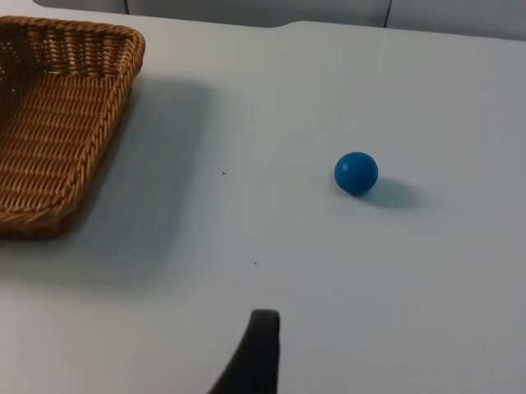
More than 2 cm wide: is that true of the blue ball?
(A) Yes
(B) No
A
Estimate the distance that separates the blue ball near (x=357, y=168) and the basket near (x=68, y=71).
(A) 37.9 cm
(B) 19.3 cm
A
